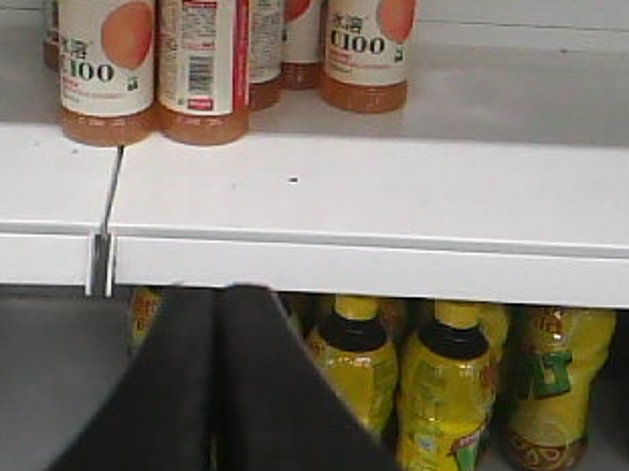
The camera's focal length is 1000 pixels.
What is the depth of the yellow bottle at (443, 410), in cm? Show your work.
Actual span ≈ 6.2 cm
Edges: (398, 407), (489, 414)
Span in pixels = sqrt((489 - 398)^2 + (414 - 407)^2) = 91 px
Depth = focal length * actual span / span in pixels = 1000 * 6.2 / 91 = 68.1 cm
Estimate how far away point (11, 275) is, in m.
0.57
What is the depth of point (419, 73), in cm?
80.9
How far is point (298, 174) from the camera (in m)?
0.64
